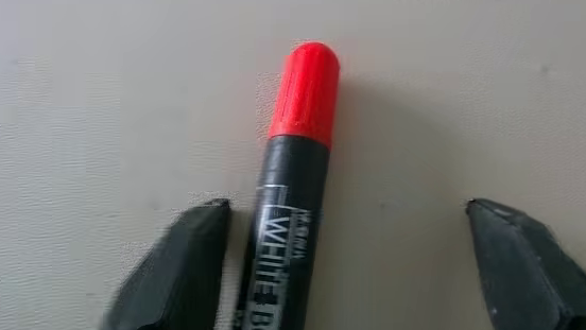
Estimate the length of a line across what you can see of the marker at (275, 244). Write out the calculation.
True size ≈ 1.7 cm
Edges: (250, 240), (313, 252)
Apparent size = √((313 − 250)² + (252 − 240)²) = 64 px
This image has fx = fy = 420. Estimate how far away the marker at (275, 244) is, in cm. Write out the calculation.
Depth = focal length × true size ÷ apparent size = 420 × 1.7 ÷ 64 = 11.2 cm
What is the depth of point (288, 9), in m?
0.14
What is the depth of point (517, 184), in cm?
13.0
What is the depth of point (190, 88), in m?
0.13
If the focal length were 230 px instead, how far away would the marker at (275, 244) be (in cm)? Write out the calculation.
Depth = focal length × true size ÷ apparent size = 230 × 1.7 ÷ 64 = 6.1 cm
